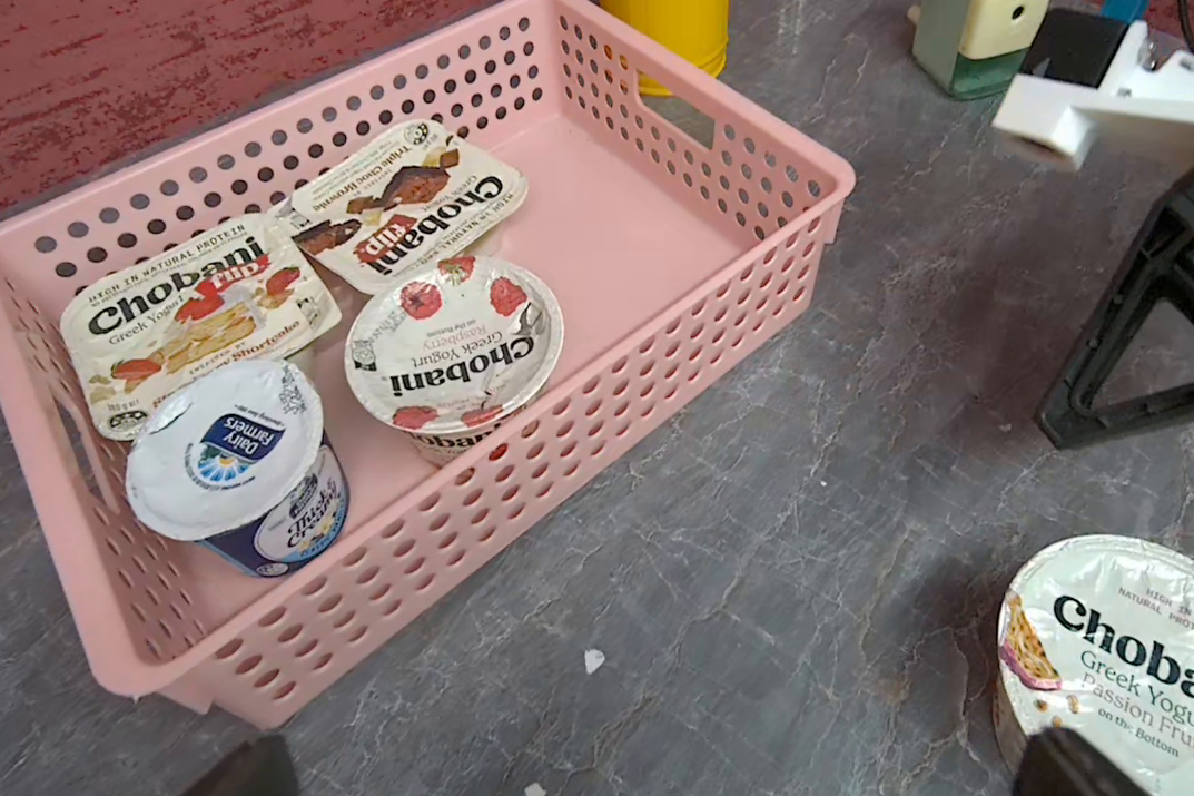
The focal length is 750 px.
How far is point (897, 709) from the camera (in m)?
0.287
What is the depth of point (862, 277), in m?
0.426
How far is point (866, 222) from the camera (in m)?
0.455
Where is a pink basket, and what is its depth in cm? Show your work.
Position in the image: (476, 548)
Endpoints: (39, 519), (847, 162)
Span in pixels = sqrt((847 - 39)^2 + (519 - 162)^2) = 883 px
True span ≈ 34.7 cm
Depth = focal length * true span / span in pixels = 750 * 34.7 / 883 = 29.5 cm
